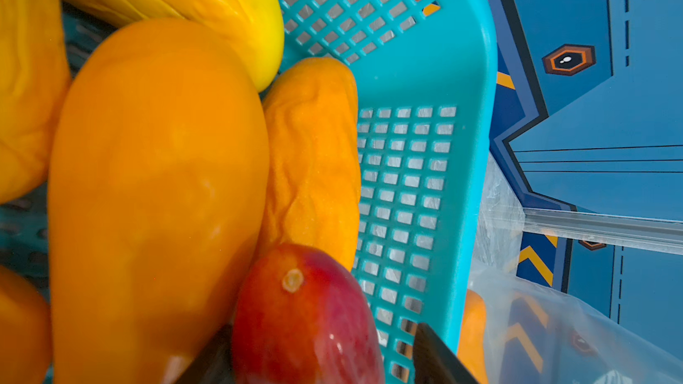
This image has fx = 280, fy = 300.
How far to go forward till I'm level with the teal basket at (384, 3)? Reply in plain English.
11.3 cm from the fingertips.
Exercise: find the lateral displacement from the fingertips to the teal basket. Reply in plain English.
3.1 cm to the right, more or less.
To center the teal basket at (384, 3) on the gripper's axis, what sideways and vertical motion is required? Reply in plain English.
Shift 3.1 cm to the right and 10.0 cm up.
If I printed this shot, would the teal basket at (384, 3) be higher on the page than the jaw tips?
Yes.
